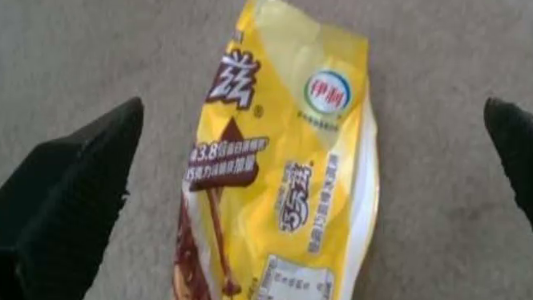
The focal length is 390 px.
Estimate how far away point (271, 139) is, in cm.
17.8
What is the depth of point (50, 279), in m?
0.08
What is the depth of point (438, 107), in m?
0.20
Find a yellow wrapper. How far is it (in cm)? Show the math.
Position in the image: (282, 181)
Opposite edges: (186, 172), (378, 197)
Apparent size = √((378 - 186)² + (197 - 172)²) = 194 px
Real size ≈ 8.3 cm
Distance = focal length × real size / apparent size = 390 × 8.3 / 194 = 16.7 cm
